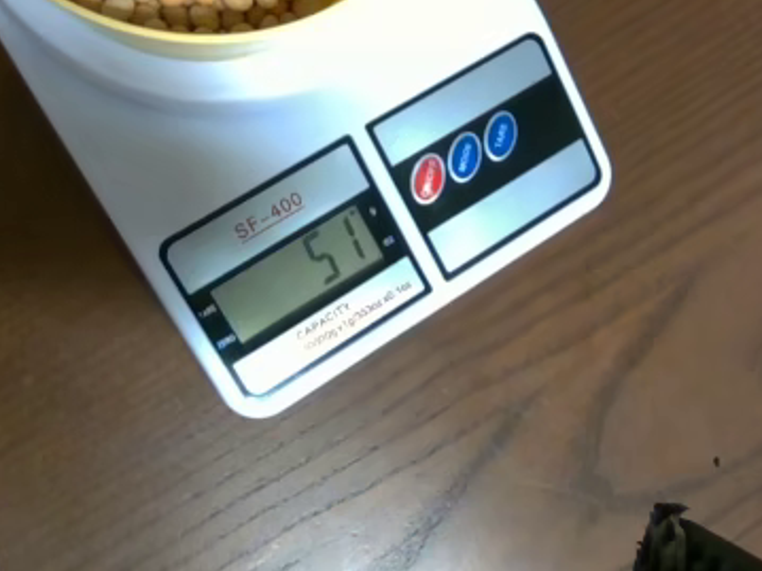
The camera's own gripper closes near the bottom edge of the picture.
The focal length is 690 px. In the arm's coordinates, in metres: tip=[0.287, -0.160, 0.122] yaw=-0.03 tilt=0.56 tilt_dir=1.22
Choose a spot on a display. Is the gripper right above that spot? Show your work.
Display: pixel (325, 257)
Spot straight below the gripper: (237, 443)
Offset right in the picture ≈ 0.024 m
Offset up in the picture ≈ 0.059 m
Picture right, in the arm's axes = (cos(yaw), sin(yaw)) = (cos(-0.03), sin(-0.03)) = (1.000, -0.030)
Picture up, in the arm's axes = (-sin(yaw), cos(yaw)) = (0.030, 1.000)
Move = offset right * picture right + offset up * picture up = 0.024 * (1.000, -0.030) + 0.059 * (0.030, 1.000) = (0.026, 0.058) m
Target = tip + move = (0.287, -0.160) + (0.026, 0.058) = (0.313, -0.102) m
Length of the move = sqrt(0.026^2 + 0.058^2) = 0.064 m
Lined up (within 0.02 m)? 0.064 >= 0.02, so no
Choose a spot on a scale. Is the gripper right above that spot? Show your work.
Scale: pixel (330, 172)
Spot straight below the gripper: (237, 443)
Offset right in the picture ≈ 0.024 m
Offset up in the picture ≈ 0.084 m
Picture right, in the arm's axes = (cos(yaw), sin(yaw)) = (cos(-0.03), sin(-0.03)) = (1.000, -0.030)
Picture up, in the arm's axes = (-sin(yaw), cos(yaw)) = (0.030, 1.000)
Move = offset right * picture right + offset up * picture up = 0.024 * (1.000, -0.030) + 0.084 * (0.030, 1.000) = (0.027, 0.083) m
Target = tip + move = (0.287, -0.160) + (0.027, 0.083) = (0.314, -0.077) m
Length of the move = sqrt(0.027^2 + 0.083^2) = 0.087 m
Lined up (within 0.02 m)? 0.087 >= 0.02, so no
